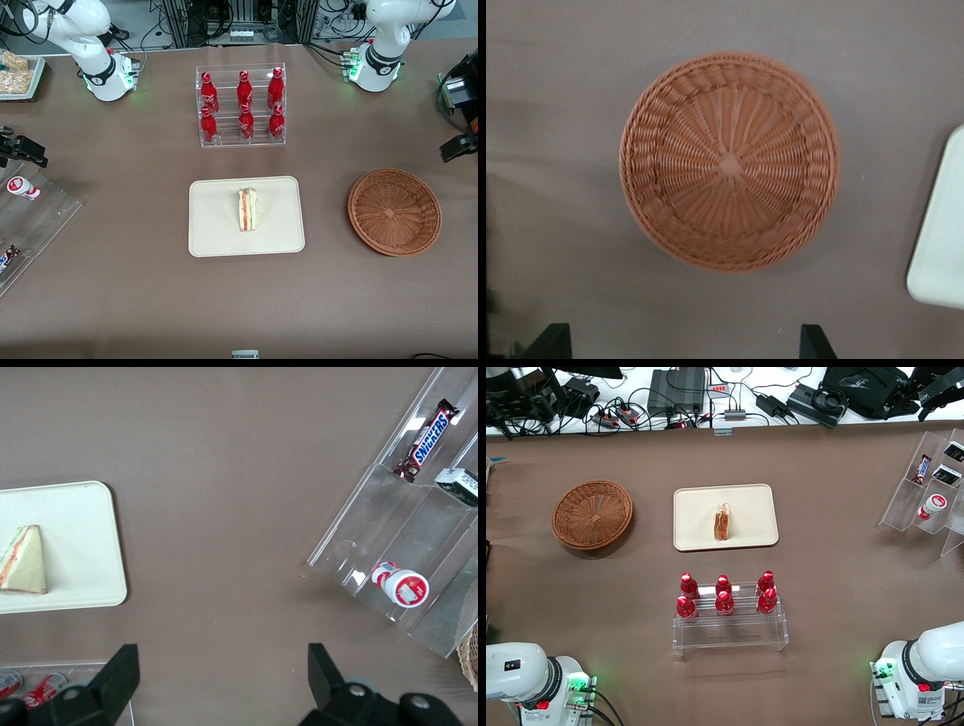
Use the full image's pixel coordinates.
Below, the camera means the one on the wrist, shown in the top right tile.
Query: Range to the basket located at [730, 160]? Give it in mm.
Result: 566 millimetres
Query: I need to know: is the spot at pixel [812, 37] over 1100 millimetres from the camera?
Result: no
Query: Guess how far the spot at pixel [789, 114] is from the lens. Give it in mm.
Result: 545 millimetres
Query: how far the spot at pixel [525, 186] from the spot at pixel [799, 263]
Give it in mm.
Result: 443 millimetres
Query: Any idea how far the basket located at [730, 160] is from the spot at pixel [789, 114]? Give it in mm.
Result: 105 millimetres
